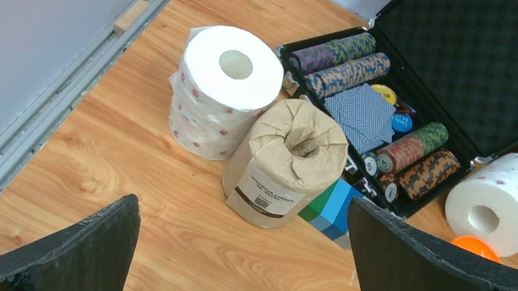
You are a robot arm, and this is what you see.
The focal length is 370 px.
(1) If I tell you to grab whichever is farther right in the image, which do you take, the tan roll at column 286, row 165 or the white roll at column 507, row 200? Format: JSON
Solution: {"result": "the white roll"}
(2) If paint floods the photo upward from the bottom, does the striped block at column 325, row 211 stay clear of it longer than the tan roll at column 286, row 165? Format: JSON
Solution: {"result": "no"}
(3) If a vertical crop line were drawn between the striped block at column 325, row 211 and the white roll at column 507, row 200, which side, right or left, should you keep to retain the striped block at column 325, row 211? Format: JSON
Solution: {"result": "left"}
